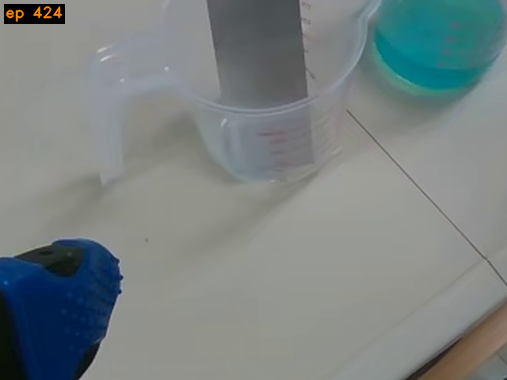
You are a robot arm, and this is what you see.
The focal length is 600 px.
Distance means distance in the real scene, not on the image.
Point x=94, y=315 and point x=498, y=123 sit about 298mm from each other.
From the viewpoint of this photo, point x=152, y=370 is 281mm away.
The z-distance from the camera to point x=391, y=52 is 349mm.
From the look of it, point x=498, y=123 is 341mm from the camera.
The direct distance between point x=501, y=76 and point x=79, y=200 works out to 255mm.
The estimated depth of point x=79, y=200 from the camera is 324mm.
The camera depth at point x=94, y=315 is 104mm.
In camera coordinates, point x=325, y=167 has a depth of 331mm.
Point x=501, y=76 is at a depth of 356mm.
